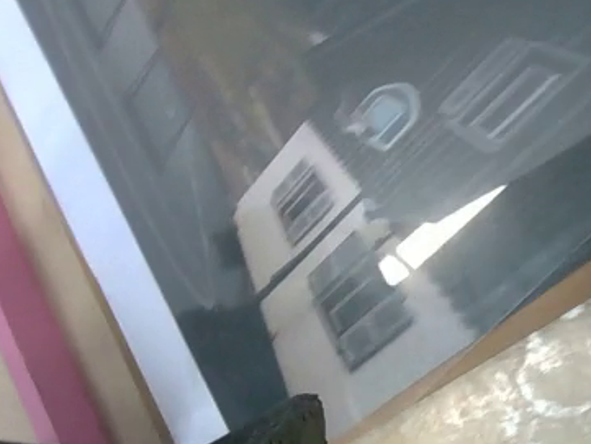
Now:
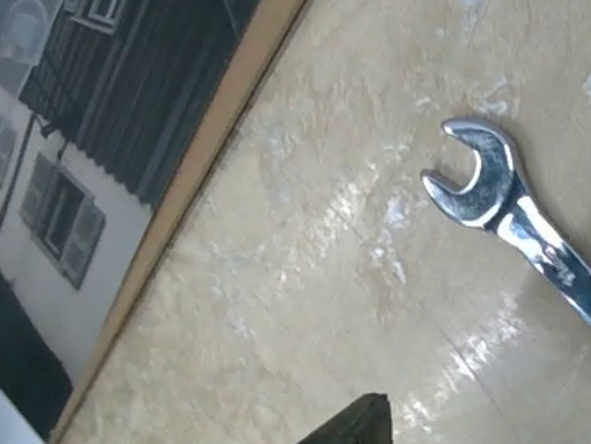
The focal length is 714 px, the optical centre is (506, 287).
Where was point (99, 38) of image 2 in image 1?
[472, 152]
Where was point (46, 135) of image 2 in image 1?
[370, 219]
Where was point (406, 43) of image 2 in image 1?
out of view
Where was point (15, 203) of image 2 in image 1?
[306, 266]
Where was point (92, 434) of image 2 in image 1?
out of view
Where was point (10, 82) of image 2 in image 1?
[347, 157]
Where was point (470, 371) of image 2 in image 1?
out of view
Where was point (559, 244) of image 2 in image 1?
out of view
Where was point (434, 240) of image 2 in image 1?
out of view
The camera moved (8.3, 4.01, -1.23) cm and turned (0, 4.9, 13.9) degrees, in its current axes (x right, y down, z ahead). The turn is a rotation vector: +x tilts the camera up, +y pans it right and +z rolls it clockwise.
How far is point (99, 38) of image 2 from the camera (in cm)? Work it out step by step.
In image 1: (472, 152)
Lens distortion: small
Without the rotation = (472, 152) rotated by (0, -4.9, -13.9) degrees = (379, 170)
Shift in x = 379 - 99 = 280 px
Pixels from centre = 379 - 506 = -127 px
Depth = (focal length * move right - pixels from centre * move ahead) / shift = (714 * 8.3 - (-127) * (-1.23)) / 280 = (5926.2 - 156.21) / 280 = 5769.99 / 280 = 20.6 cm
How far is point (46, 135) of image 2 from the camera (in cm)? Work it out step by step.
In image 1: (370, 219)
Lens distortion: too large to triangulate
Depth by eye: about 22.3 cm
